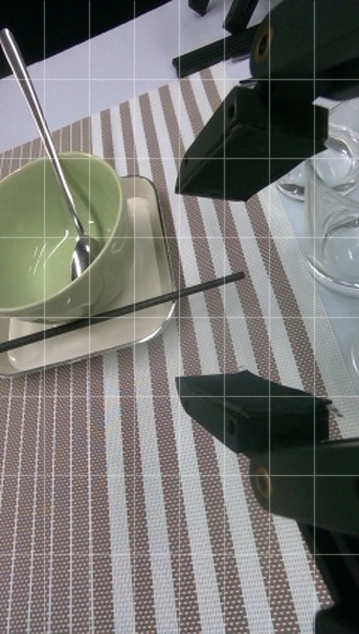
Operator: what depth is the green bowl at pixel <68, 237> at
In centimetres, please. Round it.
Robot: 27
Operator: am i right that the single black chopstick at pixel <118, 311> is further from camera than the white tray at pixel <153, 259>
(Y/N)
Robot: N
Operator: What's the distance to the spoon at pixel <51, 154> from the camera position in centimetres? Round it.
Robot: 23
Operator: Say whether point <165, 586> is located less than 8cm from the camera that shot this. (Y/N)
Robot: N
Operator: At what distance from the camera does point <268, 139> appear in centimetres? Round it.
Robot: 8
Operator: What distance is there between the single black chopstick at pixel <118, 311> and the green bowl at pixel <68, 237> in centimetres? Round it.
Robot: 10
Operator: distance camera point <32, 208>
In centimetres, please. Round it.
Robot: 25
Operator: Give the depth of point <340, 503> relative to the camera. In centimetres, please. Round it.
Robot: 5
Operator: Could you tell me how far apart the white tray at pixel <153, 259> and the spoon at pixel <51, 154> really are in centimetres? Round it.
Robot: 10
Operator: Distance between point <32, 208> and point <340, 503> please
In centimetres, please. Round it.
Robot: 27
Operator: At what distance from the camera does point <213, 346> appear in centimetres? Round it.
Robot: 21
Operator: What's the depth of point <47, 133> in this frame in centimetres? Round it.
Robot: 22
